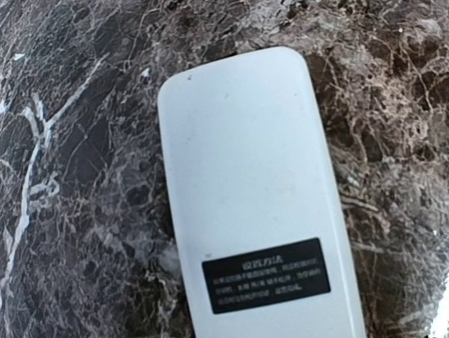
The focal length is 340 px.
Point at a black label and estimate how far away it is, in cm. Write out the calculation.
Location: (286, 272)
Endpoints: (207, 289), (324, 264)
Apparent size = sqrt((324 - 207)^2 + (289 - 264)^2) = 120 px
Real size ≈ 3.7 cm
Distance from the camera = focal length * real size / apparent size = 340 * 3.7 / 120 = 10.5 cm
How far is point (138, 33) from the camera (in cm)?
13.7
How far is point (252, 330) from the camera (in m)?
0.098
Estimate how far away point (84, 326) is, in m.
0.124
